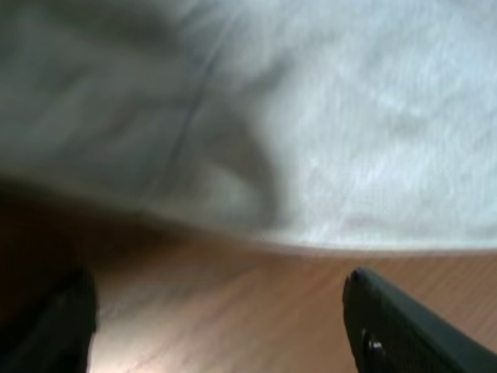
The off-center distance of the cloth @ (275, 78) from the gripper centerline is 1.7 cm right.
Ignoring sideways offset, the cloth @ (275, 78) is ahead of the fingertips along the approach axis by 4.7 cm.
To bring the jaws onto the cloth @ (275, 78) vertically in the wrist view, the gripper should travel 3.6 cm up.
